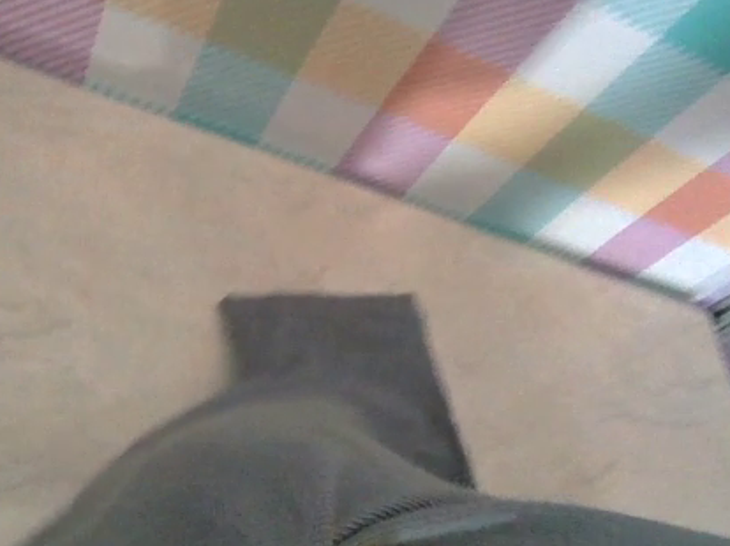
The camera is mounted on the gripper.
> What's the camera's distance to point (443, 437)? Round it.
Around 60 centimetres
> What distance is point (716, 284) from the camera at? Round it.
Around 95 centimetres
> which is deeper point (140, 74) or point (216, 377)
Point (140, 74)
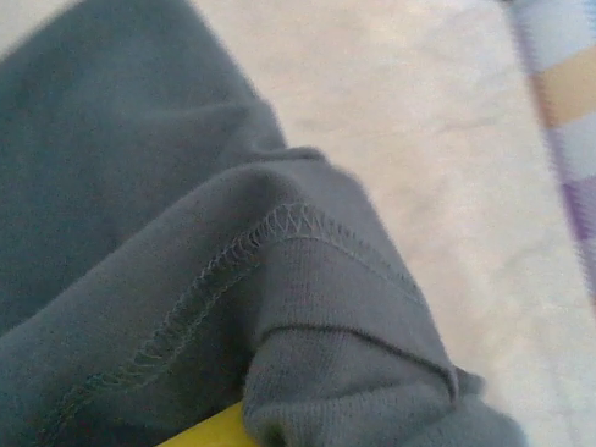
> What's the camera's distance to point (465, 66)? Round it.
Around 59 centimetres
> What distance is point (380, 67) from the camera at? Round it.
Around 50 centimetres
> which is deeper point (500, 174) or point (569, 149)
Point (569, 149)
